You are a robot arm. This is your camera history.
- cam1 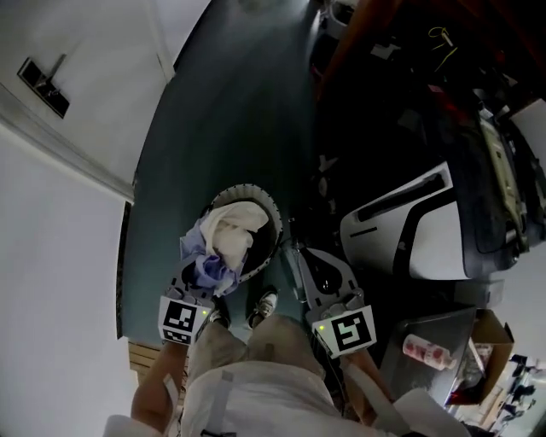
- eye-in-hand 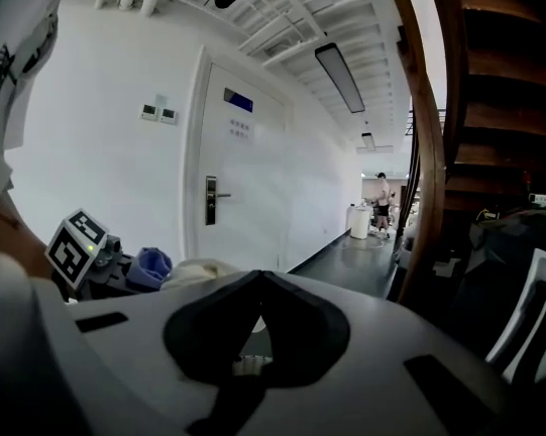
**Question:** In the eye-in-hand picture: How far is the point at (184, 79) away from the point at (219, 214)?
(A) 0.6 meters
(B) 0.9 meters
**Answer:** (B)

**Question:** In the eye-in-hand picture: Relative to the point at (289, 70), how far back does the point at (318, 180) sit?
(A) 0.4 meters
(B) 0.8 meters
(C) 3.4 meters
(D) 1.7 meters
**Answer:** (B)

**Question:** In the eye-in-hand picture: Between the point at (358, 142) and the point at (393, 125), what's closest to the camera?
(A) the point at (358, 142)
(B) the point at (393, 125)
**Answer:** (B)

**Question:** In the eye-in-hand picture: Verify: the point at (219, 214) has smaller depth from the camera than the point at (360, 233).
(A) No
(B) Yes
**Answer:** (B)

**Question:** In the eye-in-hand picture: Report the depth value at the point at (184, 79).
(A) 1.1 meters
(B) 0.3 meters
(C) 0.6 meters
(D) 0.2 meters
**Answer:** (C)

